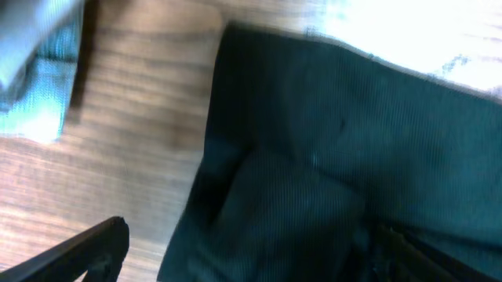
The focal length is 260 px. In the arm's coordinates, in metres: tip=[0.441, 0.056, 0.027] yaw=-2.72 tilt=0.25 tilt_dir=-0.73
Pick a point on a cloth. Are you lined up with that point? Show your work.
Cloth: at (35, 99)
Spot straight below the gripper: (253, 212)
Offset right in the picture ≈ -0.086 m
Offset up in the picture ≈ 0.047 m
Picture right, in the arm's axes = (cos(yaw), sin(yaw)) = (cos(-2.72), sin(-2.72)) = (-0.912, -0.409)
Picture up, in the arm's axes = (-sin(yaw), cos(yaw)) = (0.409, -0.912)
Move = offset right × picture right + offset up × picture up = -0.086 × (-0.912, -0.409) + 0.047 × (0.409, -0.912) = (0.098, -0.008) m
Target = tip + move = (0.441, 0.056) + (0.098, -0.008) = (0.539, 0.048) m
Length of the move = √(0.098² + (-0.008)²) = 0.098 m
Lined up (within 0.02 m)? 0.098 ≥ 0.02, so no
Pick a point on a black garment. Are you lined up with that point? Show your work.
Black garment: at (349, 145)
Spot straight below the gripper: (253, 212)
Offset right in the picture ≈ 0.040 m
Offset up in the picture ≈ 0.029 m
Picture right, in the arm's axes = (cos(yaw), sin(yaw)) = (cos(-2.72), sin(-2.72)) = (-0.912, -0.409)
Picture up, in the arm's axes = (-sin(yaw), cos(yaw)) = (0.409, -0.912)
Move = offset right × picture right + offset up × picture up = 0.040 × (-0.912, -0.409) + 0.029 × (0.409, -0.912) = (-0.025, -0.043) m
Target = tip + move = (0.441, 0.056) + (-0.025, -0.043) = (0.416, 0.013) m
Length of the move = √((-0.025)² + (-0.043)²) = 0.050 m
Lined up (within 0.02 m)? 0.050 ≥ 0.02, so no
